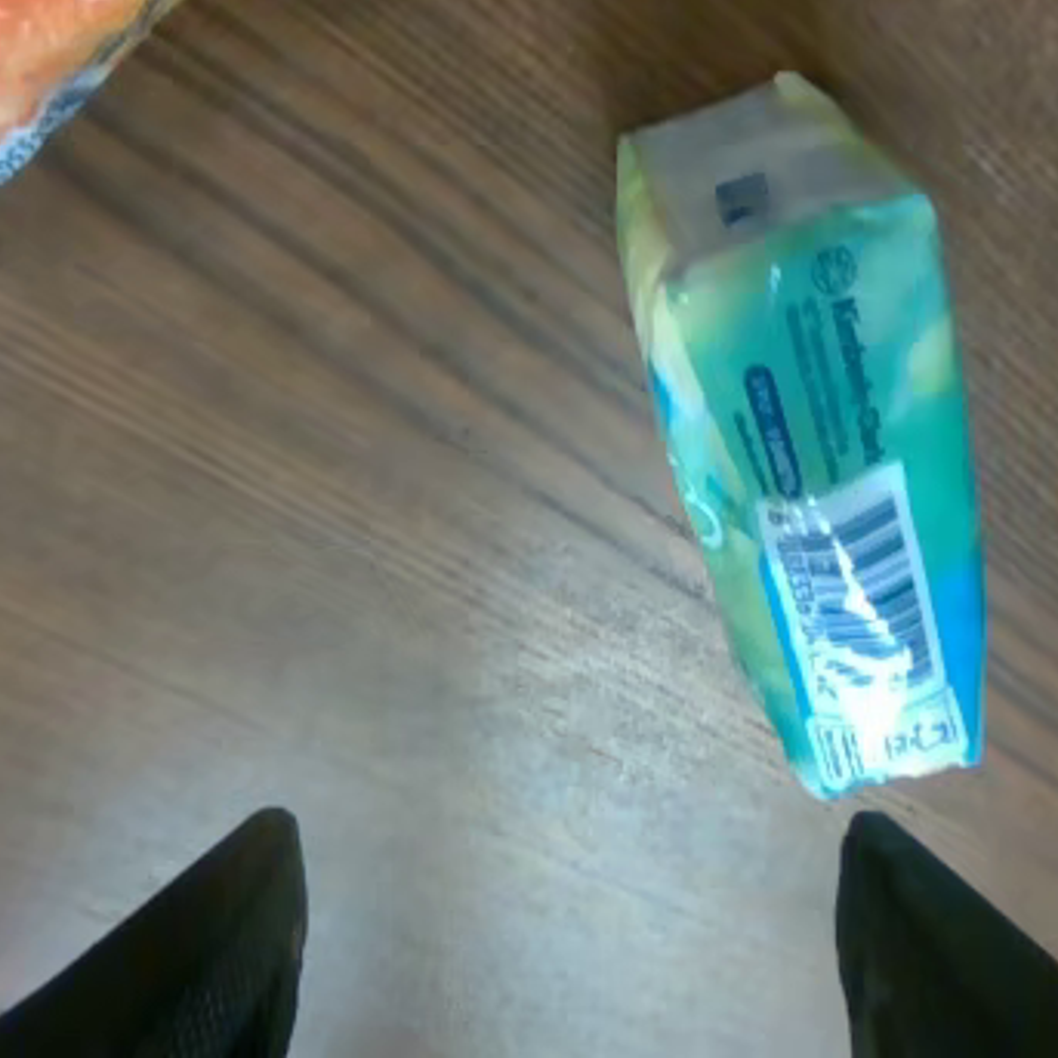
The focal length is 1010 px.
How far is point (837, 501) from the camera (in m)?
0.098
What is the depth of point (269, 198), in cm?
13.1
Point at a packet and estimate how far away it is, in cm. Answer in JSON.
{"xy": [775, 226], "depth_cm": 8.9}
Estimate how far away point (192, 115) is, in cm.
12.4
